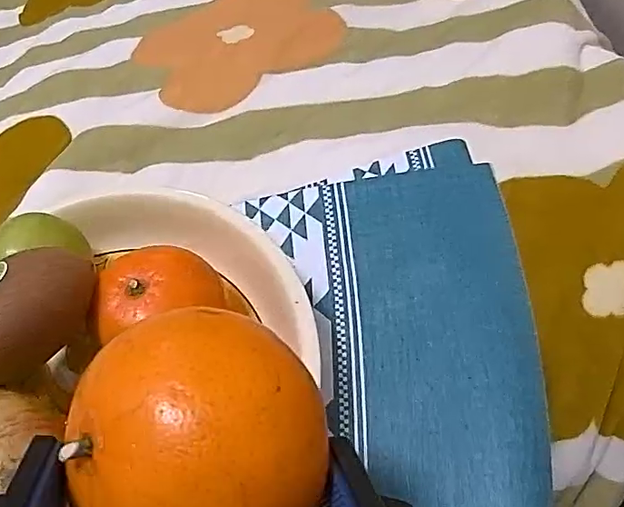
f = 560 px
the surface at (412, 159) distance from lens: 0.287 m
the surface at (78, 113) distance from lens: 0.664 m
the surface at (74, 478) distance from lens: 0.092 m
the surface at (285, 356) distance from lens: 0.107 m
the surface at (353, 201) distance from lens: 0.266 m
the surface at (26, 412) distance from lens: 0.164 m
